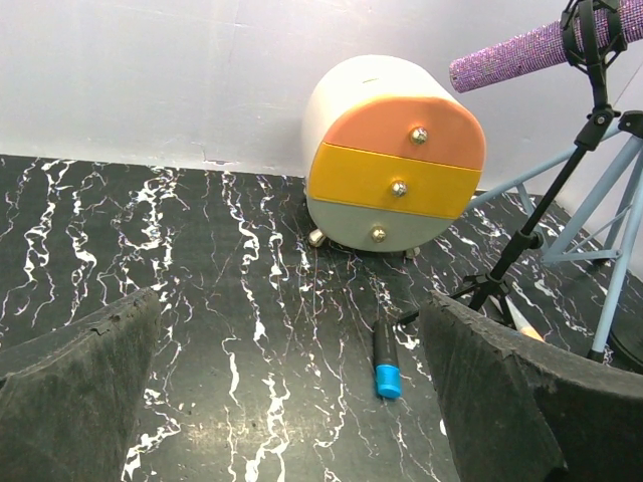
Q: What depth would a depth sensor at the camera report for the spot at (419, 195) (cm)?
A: about 59.3 cm
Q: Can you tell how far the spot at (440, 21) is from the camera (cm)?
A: about 73.2 cm
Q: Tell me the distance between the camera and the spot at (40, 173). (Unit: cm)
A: about 63.2 cm
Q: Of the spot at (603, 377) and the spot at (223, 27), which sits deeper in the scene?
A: the spot at (223, 27)
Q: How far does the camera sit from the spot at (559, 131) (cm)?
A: about 94.5 cm
